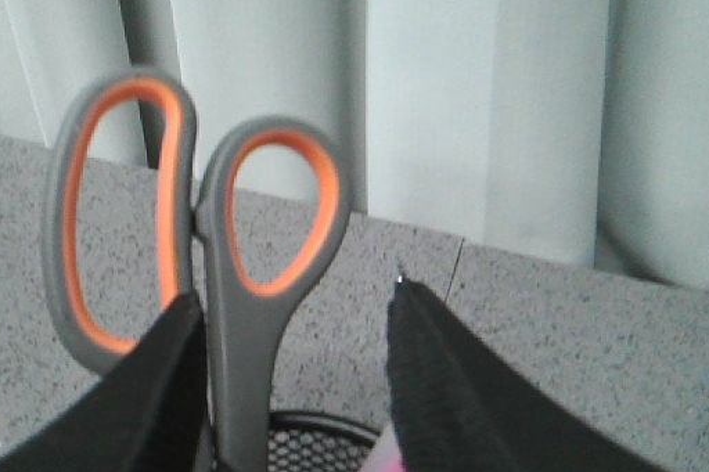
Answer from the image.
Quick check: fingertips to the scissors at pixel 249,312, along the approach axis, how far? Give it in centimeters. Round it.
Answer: The scissors at pixel 249,312 is 4 cm ahead.
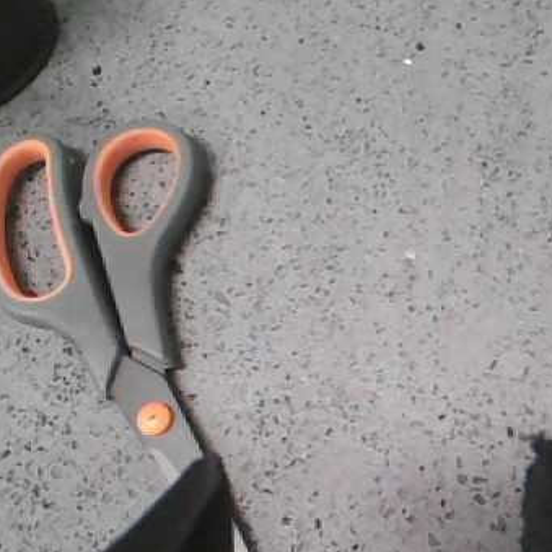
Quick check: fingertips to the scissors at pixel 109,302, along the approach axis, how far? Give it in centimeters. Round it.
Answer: The scissors at pixel 109,302 is 14 cm ahead.
